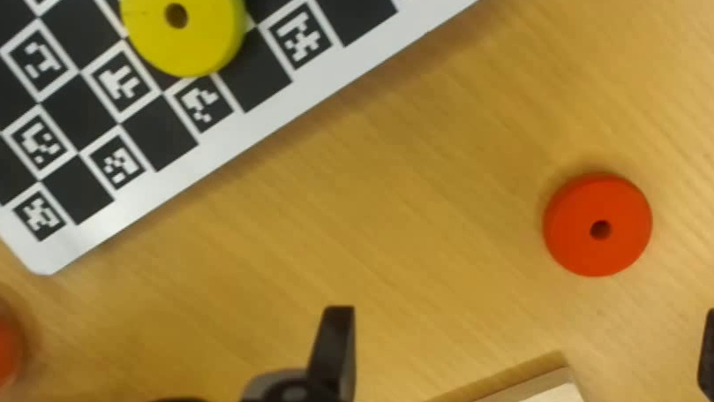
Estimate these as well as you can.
If you measured from the camera, would the orange circle seen at (597, 224) or the spot at (176, 363) be closer? the orange circle seen at (597, 224)
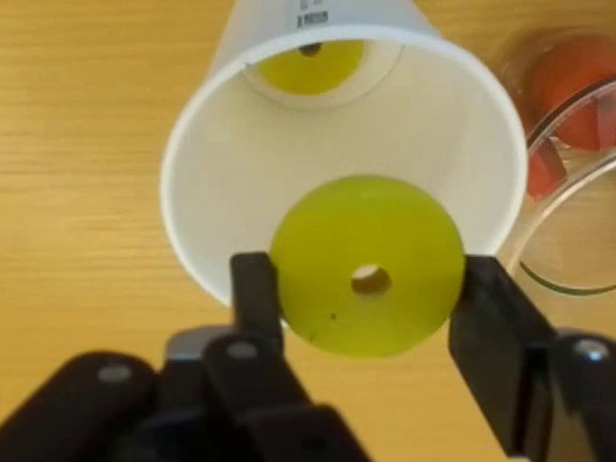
If you measured from the camera, would the yellow disc seen at (365, 229) or the spot at (531, 386) be closer? the spot at (531, 386)
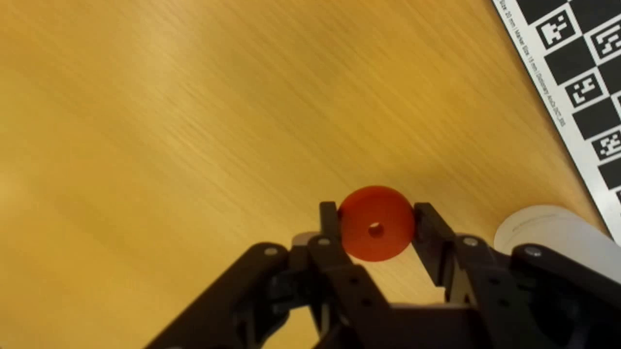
If you measured from the camera, would the spot at (382, 275) or the orange circle seen at (375, 200) be closer? the orange circle seen at (375, 200)
